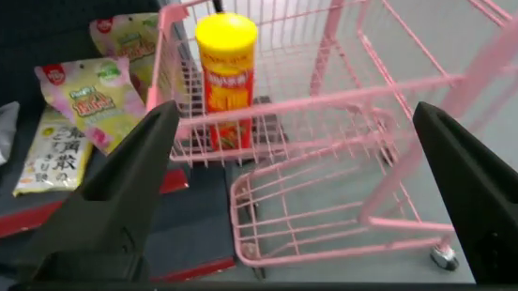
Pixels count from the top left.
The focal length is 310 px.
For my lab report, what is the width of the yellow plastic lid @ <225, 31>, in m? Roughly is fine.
Approximately 0.07 m.
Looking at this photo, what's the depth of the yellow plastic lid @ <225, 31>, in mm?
341 mm from the camera.
